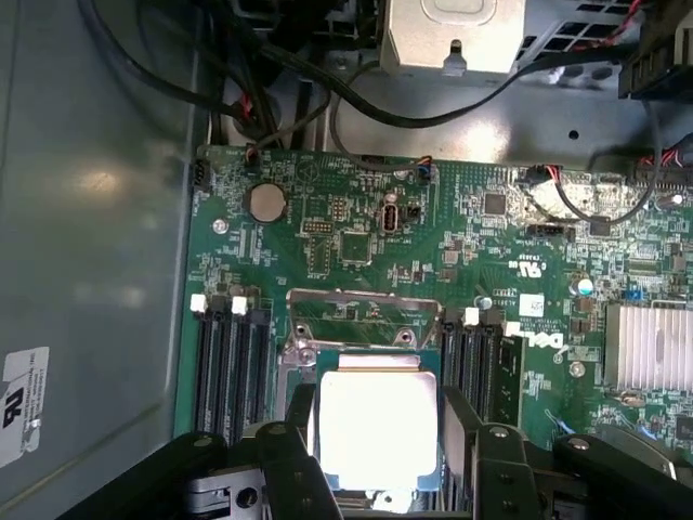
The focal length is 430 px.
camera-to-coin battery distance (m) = 0.225
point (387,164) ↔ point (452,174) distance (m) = 0.036
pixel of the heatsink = (650,348)
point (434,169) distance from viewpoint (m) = 0.232
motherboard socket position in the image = (305,355)
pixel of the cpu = (374,428)
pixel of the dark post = Not visible.
